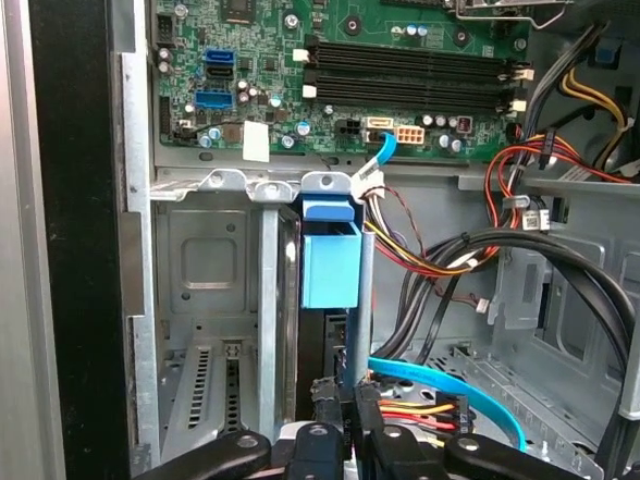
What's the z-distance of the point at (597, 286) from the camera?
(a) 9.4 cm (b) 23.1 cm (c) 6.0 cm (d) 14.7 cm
b

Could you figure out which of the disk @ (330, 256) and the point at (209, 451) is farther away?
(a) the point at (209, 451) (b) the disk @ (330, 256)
b

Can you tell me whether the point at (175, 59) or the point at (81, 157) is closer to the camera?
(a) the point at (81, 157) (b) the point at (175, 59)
a

